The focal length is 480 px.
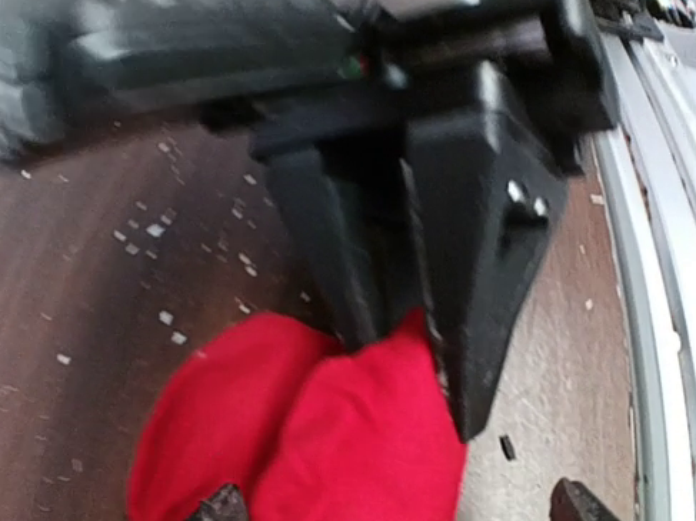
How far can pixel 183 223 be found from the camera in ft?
0.604

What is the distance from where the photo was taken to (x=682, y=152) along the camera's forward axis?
0.217 m

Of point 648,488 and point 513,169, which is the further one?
point 648,488

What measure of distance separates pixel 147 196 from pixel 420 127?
0.140 meters

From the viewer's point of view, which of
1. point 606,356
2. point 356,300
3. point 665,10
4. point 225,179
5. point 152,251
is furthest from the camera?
point 665,10

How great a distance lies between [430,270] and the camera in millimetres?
101

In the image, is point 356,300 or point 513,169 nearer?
point 513,169

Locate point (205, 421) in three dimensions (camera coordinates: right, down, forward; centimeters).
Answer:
(-3.8, 4.2, 11.9)

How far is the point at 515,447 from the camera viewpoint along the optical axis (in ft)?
0.441

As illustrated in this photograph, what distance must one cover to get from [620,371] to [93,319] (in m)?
0.191

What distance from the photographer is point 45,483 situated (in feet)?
0.410

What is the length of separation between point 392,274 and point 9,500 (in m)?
0.147

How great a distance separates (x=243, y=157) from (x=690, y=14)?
0.429m

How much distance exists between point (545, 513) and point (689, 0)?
498 mm

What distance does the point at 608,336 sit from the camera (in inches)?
6.14

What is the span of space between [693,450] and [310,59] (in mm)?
170

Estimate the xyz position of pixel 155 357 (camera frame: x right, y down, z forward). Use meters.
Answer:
(-0.065, 0.032, 0.152)

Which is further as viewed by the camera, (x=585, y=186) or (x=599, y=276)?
(x=585, y=186)

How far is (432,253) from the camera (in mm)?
100

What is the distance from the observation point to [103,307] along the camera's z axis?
162mm

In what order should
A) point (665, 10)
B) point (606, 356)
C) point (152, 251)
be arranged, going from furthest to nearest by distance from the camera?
1. point (665, 10)
2. point (152, 251)
3. point (606, 356)

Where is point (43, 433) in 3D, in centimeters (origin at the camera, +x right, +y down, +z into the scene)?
(-10.4, 5.7, 13.4)

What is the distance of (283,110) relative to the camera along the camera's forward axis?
0.121m
